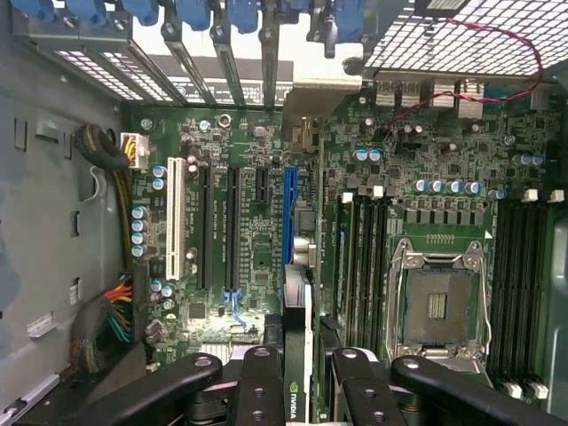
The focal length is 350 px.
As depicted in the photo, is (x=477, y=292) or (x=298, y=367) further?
(x=477, y=292)

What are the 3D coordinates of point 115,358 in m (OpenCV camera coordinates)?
(-0.100, 0.085, 0.207)

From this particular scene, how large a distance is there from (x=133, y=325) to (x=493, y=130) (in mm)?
296

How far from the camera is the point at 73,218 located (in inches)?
7.62

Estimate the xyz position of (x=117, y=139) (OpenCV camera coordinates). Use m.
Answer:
(-0.115, -0.054, 0.241)

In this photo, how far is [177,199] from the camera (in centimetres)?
24.6

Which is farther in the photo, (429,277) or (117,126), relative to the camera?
(429,277)

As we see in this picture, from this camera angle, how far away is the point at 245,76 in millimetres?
190

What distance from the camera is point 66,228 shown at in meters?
0.187

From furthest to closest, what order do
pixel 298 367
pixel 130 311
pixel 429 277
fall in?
pixel 429 277, pixel 130 311, pixel 298 367

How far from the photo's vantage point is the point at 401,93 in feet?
0.795

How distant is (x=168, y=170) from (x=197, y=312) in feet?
0.348

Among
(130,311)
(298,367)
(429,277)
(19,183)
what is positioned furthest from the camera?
(429,277)

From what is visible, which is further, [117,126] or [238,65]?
[117,126]

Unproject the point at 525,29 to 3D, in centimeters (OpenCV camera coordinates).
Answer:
(10.8, -8.3, 15.4)

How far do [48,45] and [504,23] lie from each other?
196 mm

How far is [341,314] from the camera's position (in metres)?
0.263

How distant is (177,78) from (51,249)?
112 millimetres

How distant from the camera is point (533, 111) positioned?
243mm

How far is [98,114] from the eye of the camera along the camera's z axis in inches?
8.51

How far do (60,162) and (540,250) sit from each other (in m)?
0.330

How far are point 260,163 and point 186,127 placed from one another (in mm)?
59

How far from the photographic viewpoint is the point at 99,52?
0.510 feet
